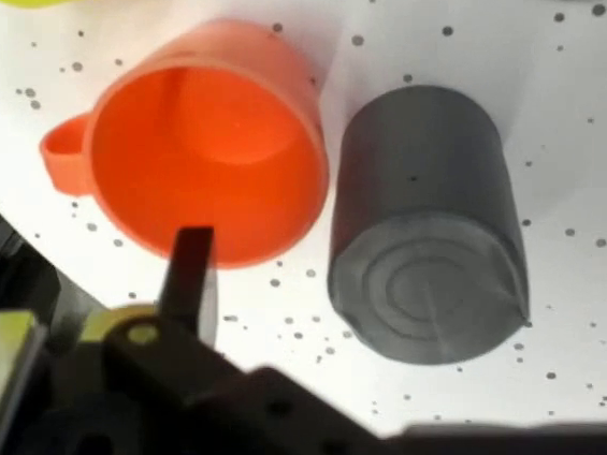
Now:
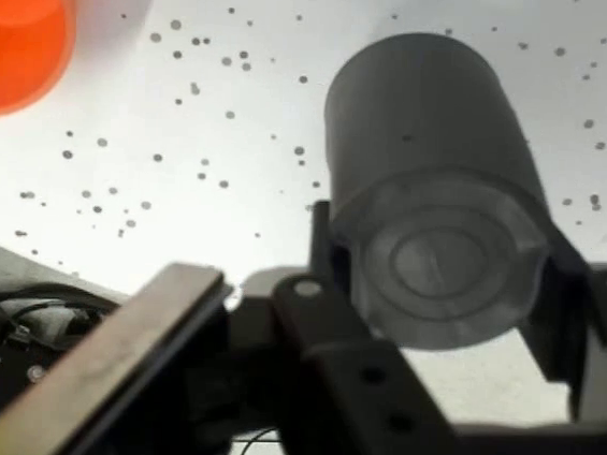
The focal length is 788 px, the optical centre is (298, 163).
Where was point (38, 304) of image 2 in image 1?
hidden
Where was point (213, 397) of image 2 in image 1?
on the gripper
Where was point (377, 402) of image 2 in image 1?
on the gripper
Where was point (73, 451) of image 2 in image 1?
on the gripper
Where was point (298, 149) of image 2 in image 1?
hidden
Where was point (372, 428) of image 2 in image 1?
on the gripper
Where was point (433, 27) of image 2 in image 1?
out of view
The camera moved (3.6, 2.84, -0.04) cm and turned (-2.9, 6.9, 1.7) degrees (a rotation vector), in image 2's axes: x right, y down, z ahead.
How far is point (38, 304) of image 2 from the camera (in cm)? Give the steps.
Match in image 1: hidden, so can't triangulate
Depth by eye ≈ 98.4 cm
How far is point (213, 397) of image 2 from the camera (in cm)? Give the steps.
Match in image 1: it moves with the camera, so can't triangulate
Depth by eye ≈ 11.8 cm
